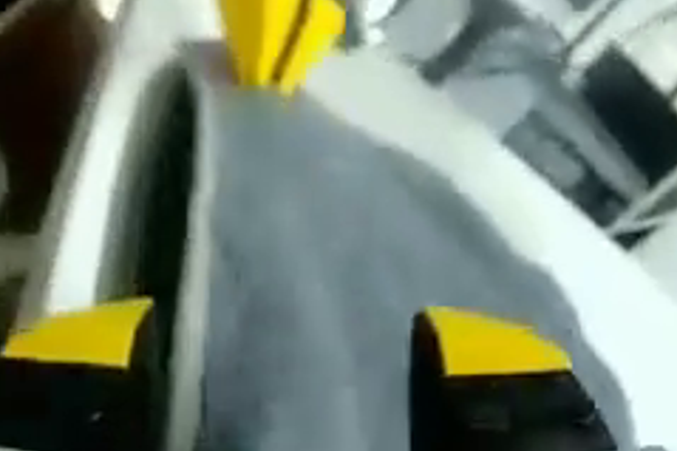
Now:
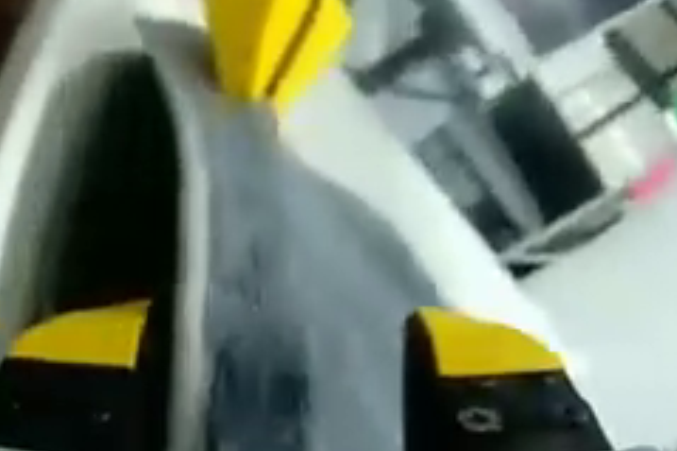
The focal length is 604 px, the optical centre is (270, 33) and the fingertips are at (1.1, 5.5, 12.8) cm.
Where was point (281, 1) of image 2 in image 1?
[272, 16]
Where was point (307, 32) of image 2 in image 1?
[298, 38]
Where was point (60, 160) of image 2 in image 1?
[138, 171]
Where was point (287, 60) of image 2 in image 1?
[282, 64]
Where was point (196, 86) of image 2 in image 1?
[225, 98]
